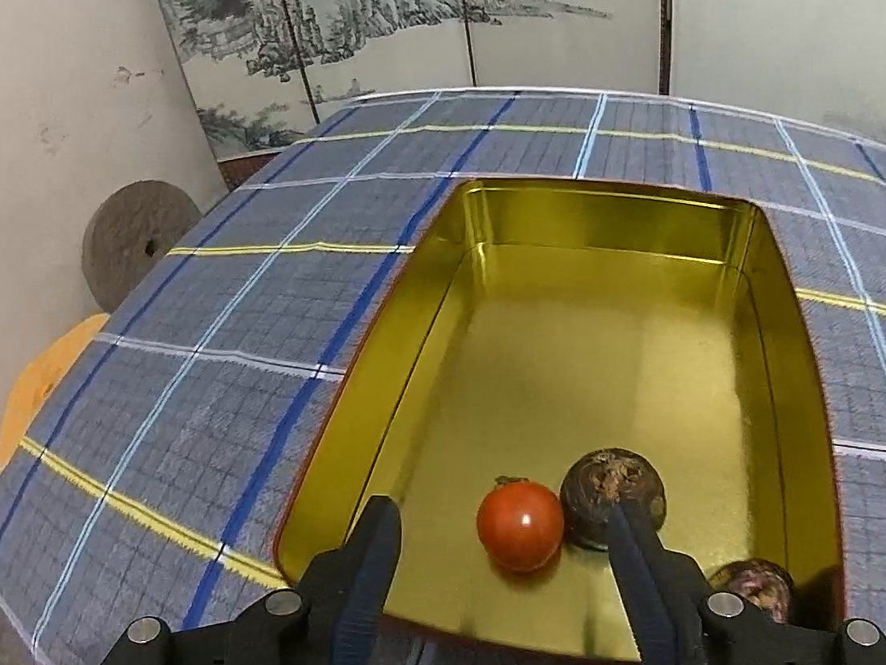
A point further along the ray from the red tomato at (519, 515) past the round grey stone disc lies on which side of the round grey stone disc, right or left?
Left.
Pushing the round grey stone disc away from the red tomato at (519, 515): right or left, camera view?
Left.
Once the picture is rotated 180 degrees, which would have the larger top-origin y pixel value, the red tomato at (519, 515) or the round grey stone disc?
The round grey stone disc.
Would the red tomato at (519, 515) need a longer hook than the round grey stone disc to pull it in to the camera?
No.
